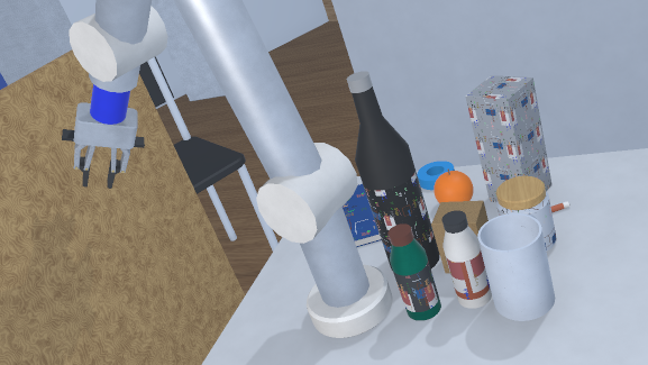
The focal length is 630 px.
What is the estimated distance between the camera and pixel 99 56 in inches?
34.22

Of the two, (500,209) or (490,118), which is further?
(490,118)

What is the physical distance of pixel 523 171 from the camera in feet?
3.019

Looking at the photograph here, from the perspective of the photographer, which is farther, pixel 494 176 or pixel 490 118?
pixel 494 176

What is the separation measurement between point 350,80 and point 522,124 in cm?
28.0

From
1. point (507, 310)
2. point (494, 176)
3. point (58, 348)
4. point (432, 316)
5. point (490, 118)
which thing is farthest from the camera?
point (58, 348)

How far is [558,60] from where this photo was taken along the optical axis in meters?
1.311

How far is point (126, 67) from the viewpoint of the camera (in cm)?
88.0

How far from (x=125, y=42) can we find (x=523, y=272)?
23.50 inches

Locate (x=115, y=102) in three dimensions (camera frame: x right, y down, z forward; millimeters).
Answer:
(-309, -119, 949)

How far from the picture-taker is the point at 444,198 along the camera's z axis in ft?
3.248

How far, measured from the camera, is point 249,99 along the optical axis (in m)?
0.716

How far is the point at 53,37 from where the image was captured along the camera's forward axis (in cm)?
216.6

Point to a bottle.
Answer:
(413, 274)

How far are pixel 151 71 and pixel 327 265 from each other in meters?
1.582

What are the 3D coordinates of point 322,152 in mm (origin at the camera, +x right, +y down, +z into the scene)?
(-1, -38, 788)

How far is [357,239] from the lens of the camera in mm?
1006

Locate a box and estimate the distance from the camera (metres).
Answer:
(508, 130), 0.894 metres

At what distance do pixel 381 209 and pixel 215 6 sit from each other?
35.0 centimetres
